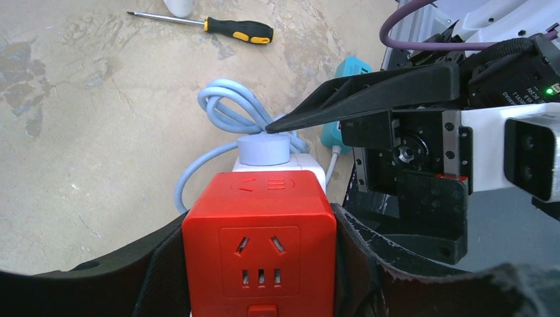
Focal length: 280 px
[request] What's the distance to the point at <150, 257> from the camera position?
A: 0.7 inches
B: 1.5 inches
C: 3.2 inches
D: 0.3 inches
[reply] C
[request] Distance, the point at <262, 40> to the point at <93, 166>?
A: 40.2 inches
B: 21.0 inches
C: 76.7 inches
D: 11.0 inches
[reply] D
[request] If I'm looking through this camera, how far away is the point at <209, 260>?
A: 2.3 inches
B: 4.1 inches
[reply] B
